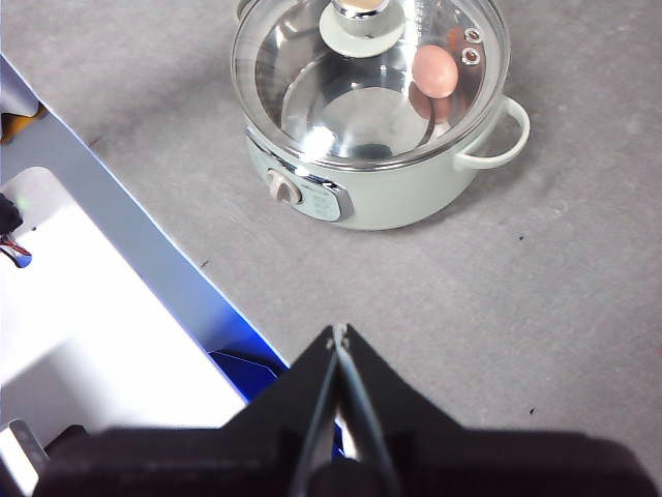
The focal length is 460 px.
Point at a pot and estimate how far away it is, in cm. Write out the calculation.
Location: (398, 198)
Edges: (244, 115), (528, 115)
Size in the image = 528 - 244 = 284 px
Actual size ≈ 23.8 cm
Depth = focal length · actual size / size in the image = 460 · 23.8 / 284 = 38.5 cm
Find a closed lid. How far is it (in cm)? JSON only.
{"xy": [310, 78], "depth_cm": 51.5}
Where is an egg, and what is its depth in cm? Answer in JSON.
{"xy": [434, 69], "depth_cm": 45.3}
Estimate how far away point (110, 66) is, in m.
0.611
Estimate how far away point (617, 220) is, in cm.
47.2
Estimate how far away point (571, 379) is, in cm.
42.0
